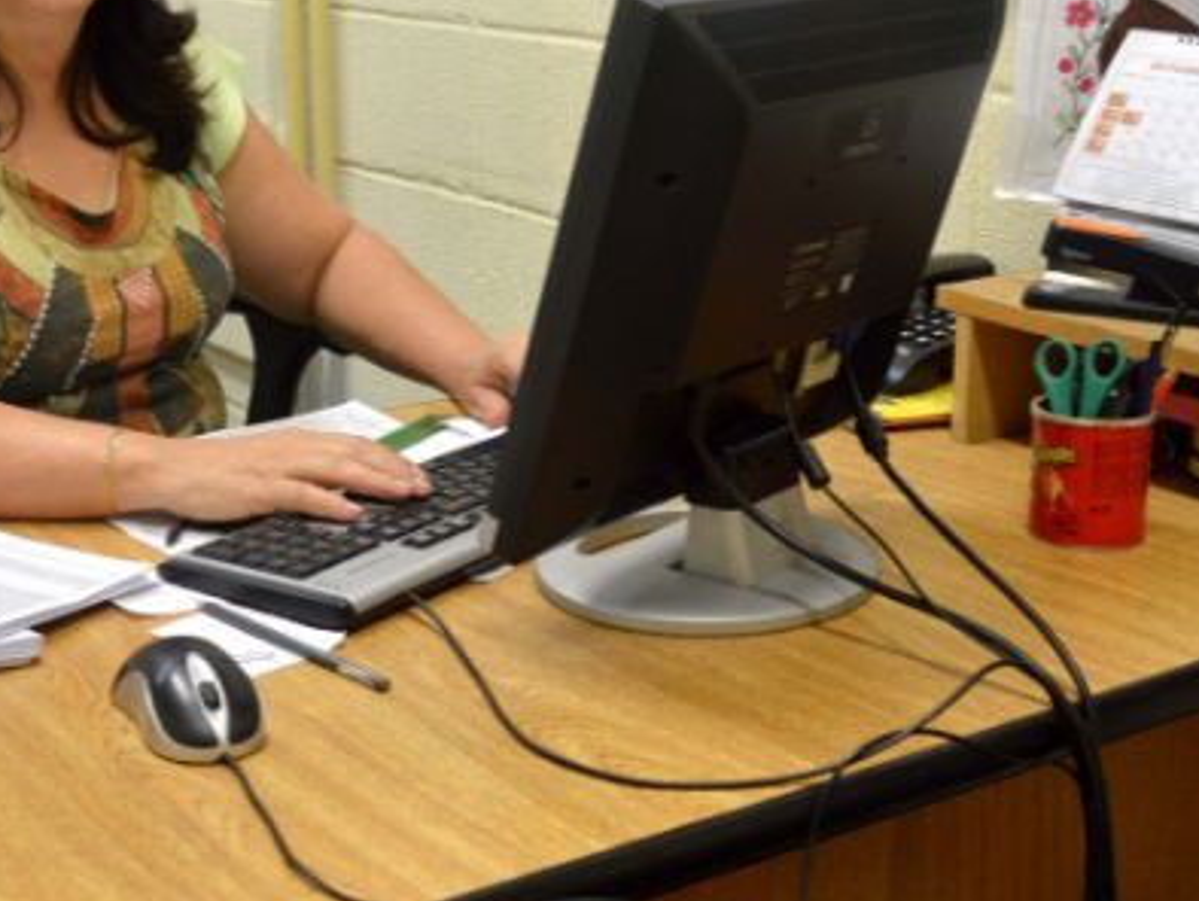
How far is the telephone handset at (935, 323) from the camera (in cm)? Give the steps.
Opposite edges: (969, 252), (905, 394)
True size ~ 13.0 cm
Size in pixels = sqrt((969 - 905)**2 + (394 - 252)**2) = 156 px
Focal length ~ 2060 px
Distance from the camera = focal length * true size / size in pixels = 2060 * 13.0 / 156 = 171.7 cm
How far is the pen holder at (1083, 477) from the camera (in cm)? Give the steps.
Opposite edges: (1091, 418), (1091, 548)
True size ~ 8.7 cm
Size in pixels = 548 - 418 = 130 px
Distance from the camera = focal length * true size / size in pixels = 2060 * 8.7 / 130 = 137.9 cm
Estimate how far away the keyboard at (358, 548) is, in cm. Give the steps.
Opposite edges: (157, 570), (502, 448)
True size ~ 23.5 cm
Size in pixels = sqrt((502 - 157)**2 + (570 - 448)**2) = 366 px
Distance from the camera = focal length * true size / size in pixels = 2060 * 23.5 / 366 = 132.3 cm
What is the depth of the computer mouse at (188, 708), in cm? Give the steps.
Opposite edges: (112, 699), (261, 700)
True size ~ 7.9 cm
Size in pixels = sqrt((261 - 112)**2 + (700 - 699)**2) = 149 px
Distance from the camera = focal length * true size / size in pixels = 2060 * 7.9 / 149 = 109.2 cm
